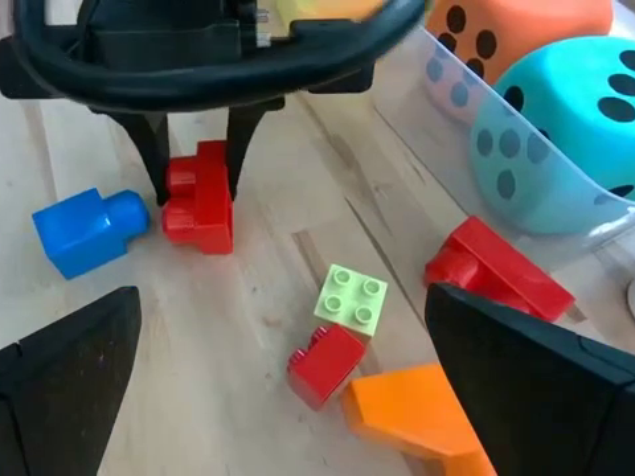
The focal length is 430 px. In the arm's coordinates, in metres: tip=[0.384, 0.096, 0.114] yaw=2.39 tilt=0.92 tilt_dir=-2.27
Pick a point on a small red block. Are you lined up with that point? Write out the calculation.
Small red block: pixel (322, 365)
Spot straight below the gripper: (293, 404)
Gap right in the picture ≈ 0.013 m
Gap up in the picture ≈ 0.011 m
Picture right, in the arm's axes = (cos(yaw), sin(yaw)) = (cos(2.39), sin(2.39)) = (-0.731, 0.683)
Picture up, in the arm's axes = (-sin(yaw), cos(yaw)) = (-0.683, -0.731)
Move = gap right × picture right + gap up × picture up = 0.013 × (-0.731, 0.683) + 0.011 × (-0.683, -0.731) = (-0.017, 0.001) m
Target = tip + move = (0.384, 0.096) + (-0.017, 0.001) = (0.367, 0.097) m
Length of the move = √((-0.017)² + 0.001²) = 0.017 m
Lined up (within 0.02 m)? 0.017 < 0.02, so yes
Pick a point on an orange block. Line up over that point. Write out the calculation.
Orange block: pixel (404, 411)
Spot straight below the gripper: (293, 404)
Gap right in the picture ≈ 0.046 m
Gap up in the picture ≈ -0.009 m
Picture right, in the arm's axes = (cos(yaw), sin(yaw)) = (cos(2.39), sin(2.39)) = (-0.731, 0.683)
Picture up, in the arm's axes = (-sin(yaw), cos(yaw)) = (-0.683, -0.731)
Move = gap right × picture right + gap up × picture up = 0.046 × (-0.731, 0.683) + (-0.009) × (-0.683, -0.731) = (-0.027, 0.038) m
Target = tip + move = (0.384, 0.096) + (-0.027, 0.038) = (0.357, 0.134) m
Length of the move = √((-0.027)² + 0.038²) = 0.047 m
Lined up to begin with (within 0.02 m)? 0.047 ≥ 0.02, so no
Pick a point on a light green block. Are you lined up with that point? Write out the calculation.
Light green block: pixel (351, 299)
Spot straight below the gripper: (293, 404)
Gap right in the picture ≈ 0.032 m
Gap up in the picture ≈ 0.048 m
Picture right, in the arm's axes = (cos(yaw), sin(yaw)) = (cos(2.39), sin(2.39)) = (-0.731, 0.683)
Picture up, in the arm's axes = (-sin(yaw), cos(yaw)) = (-0.683, -0.731)
Move = gap right × picture right + gap up × picture up = 0.032 × (-0.731, 0.683) + 0.048 × (-0.683, -0.731) = (-0.056, -0.013) m
Target = tip + move = (0.384, 0.096) + (-0.056, -0.013) = (0.328, 0.083) m
Length of the move = √((-0.056)² + (-0.013)²) = 0.057 m
Lined up (within 0.02 m)? 0.057 ≥ 0.02, so no
